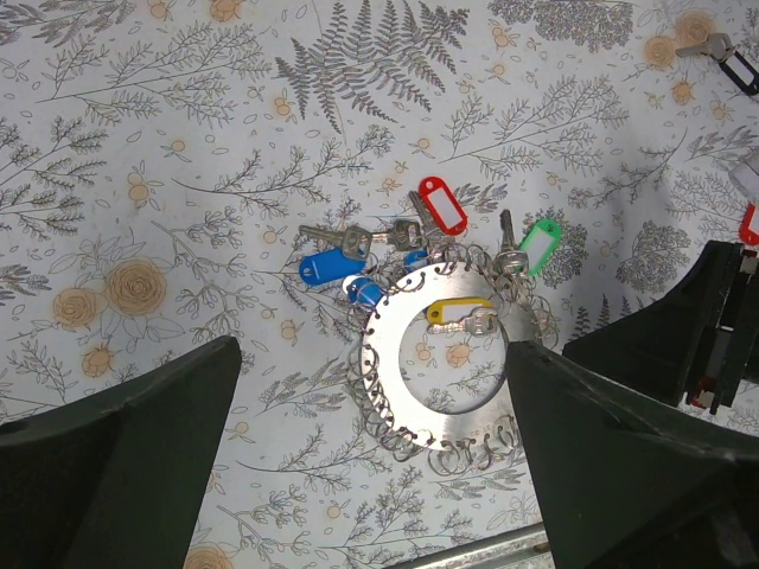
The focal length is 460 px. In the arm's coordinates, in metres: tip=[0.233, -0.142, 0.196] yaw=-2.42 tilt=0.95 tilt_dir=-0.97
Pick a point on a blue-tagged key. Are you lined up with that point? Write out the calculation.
Blue-tagged key: pixel (330, 266)
Spot straight below the gripper: (330, 332)
Error right in the picture ≈ -0.002 m
Error up in the picture ≈ 0.047 m
Picture right, in the arm's axes = (cos(yaw), sin(yaw)) = (cos(-2.42), sin(-2.42)) = (-0.751, -0.661)
Picture up, in the arm's axes = (-sin(yaw), cos(yaw)) = (0.661, -0.751)
Move = error right · picture right + error up · picture up = -0.002 · (-0.751, -0.661) + 0.047 · (0.661, -0.751) = (0.033, -0.034) m
Goal = tip + move = (0.233, -0.142) + (0.033, -0.034) = (0.266, -0.176) m
Length of the move = √(0.033² + (-0.034)²) = 0.047 m
Lined up (within 0.02 m)? 0.047 ≥ 0.02, so no
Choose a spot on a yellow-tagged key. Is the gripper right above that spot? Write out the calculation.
Yellow-tagged key: pixel (446, 311)
Spot straight below the gripper: (330, 332)
Error right in the picture ≈ 0.084 m
Error up in the picture ≈ 0.015 m
Picture right, in the arm's axes = (cos(yaw), sin(yaw)) = (cos(-2.42), sin(-2.42)) = (-0.751, -0.661)
Picture up, in the arm's axes = (-sin(yaw), cos(yaw)) = (0.661, -0.751)
Move = error right · picture right + error up · picture up = 0.084 · (-0.751, -0.661) + 0.015 · (0.661, -0.751) = (-0.053, -0.067) m
Goal = tip + move = (0.233, -0.142) + (-0.053, -0.067) = (0.180, -0.209) m
Length of the move = √((-0.053)² + (-0.067)²) = 0.085 m
Lined up (within 0.02 m)? 0.085 ≥ 0.02, so no
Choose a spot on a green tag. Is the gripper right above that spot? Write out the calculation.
Green tag: pixel (541, 242)
Spot straight below the gripper: (330, 332)
Error right in the picture ≈ 0.161 m
Error up in the picture ≈ 0.069 m
Picture right, in the arm's axes = (cos(yaw), sin(yaw)) = (cos(-2.42), sin(-2.42)) = (-0.751, -0.661)
Picture up, in the arm's axes = (-sin(yaw), cos(yaw)) = (0.661, -0.751)
Move = error right · picture right + error up · picture up = 0.161 · (-0.751, -0.661) + 0.069 · (0.661, -0.751) = (-0.075, -0.158) m
Goal = tip + move = (0.233, -0.142) + (-0.075, -0.158) = (0.158, -0.300) m
Length of the move = √((-0.075)² + (-0.158)²) = 0.175 m
Lined up (within 0.02 m)? 0.175 ≥ 0.02, so no
